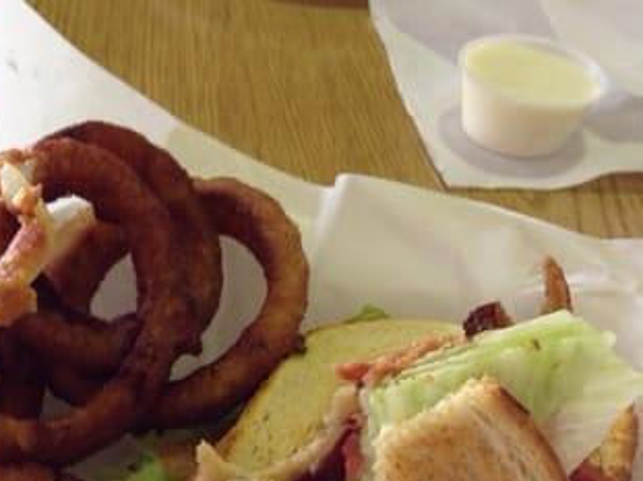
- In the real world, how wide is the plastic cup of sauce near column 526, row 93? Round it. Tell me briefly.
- Around 6 centimeters across.
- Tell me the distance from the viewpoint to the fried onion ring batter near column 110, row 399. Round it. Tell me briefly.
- Depth: 54 centimeters.
